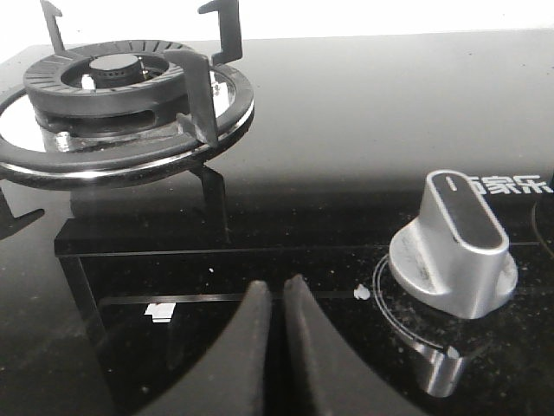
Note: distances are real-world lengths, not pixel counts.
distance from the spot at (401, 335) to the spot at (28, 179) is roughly 21.4 centimeters
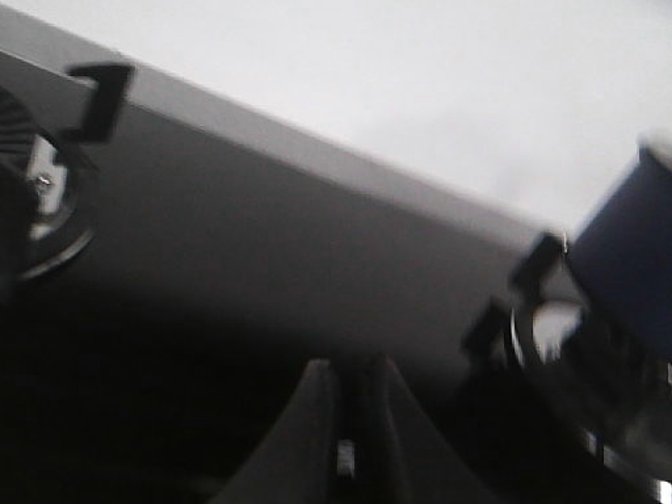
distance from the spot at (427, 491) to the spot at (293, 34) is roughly 49.1 centimeters
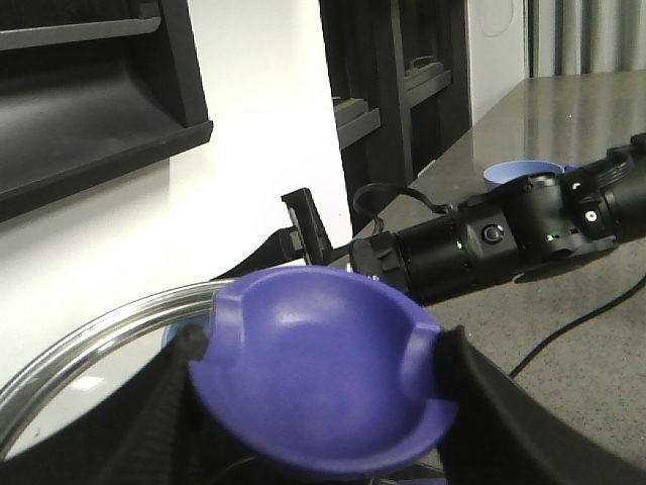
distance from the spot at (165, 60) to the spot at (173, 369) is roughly 45.0 centimeters
